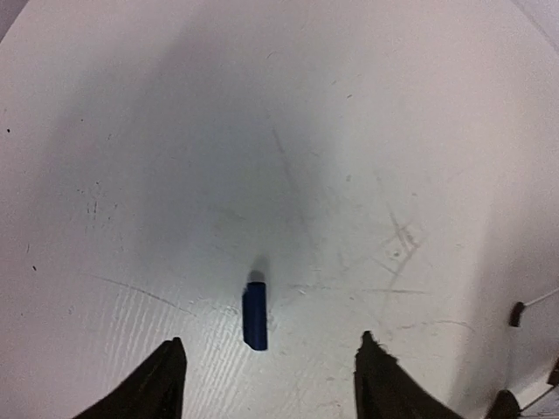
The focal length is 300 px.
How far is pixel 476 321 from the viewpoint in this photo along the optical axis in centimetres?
20.8

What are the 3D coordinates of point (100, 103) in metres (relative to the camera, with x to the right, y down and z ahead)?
(-0.114, -0.067, 0.169)

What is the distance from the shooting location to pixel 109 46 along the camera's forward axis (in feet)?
0.554

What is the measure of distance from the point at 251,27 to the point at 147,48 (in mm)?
74

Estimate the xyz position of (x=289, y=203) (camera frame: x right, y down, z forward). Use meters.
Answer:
(0.011, 0.000, 0.187)

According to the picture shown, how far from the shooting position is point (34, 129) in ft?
0.525

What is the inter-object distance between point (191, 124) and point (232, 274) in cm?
9.8

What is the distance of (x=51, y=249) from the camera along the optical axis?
0.162 m

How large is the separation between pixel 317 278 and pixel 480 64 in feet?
0.843

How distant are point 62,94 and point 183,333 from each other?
18.5 centimetres

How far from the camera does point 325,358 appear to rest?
19.0 cm

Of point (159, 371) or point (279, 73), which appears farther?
point (279, 73)

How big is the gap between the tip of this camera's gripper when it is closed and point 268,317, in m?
0.092

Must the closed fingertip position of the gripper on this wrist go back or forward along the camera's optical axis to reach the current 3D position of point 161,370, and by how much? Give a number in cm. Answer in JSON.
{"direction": "back", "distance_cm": 1.9}

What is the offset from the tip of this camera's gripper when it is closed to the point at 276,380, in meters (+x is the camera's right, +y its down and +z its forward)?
(0.003, 0.072, 0.091)

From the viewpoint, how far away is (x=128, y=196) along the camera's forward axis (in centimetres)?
17.2

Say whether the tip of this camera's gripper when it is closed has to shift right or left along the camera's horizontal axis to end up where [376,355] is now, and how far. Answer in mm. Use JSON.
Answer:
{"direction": "right", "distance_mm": 31}

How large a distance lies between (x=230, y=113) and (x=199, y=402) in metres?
0.202

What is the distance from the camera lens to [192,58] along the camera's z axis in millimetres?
179

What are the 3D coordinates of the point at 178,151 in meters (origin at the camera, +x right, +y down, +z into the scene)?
(-0.058, -0.033, 0.177)

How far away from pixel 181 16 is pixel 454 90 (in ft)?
0.751

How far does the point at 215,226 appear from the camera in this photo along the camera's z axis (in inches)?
7.09

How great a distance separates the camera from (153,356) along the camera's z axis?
0.251 ft
